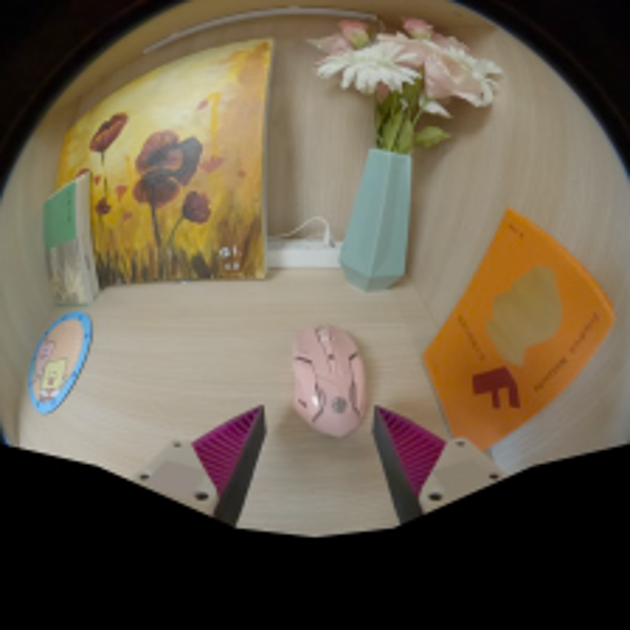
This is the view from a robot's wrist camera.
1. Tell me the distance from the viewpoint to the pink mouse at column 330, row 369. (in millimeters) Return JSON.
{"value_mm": 207}
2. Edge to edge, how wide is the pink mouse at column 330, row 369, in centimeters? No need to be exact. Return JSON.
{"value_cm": 6}
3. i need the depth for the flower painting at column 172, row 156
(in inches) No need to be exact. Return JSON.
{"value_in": 9}
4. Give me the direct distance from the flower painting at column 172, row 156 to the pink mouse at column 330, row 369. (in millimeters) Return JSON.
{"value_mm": 340}
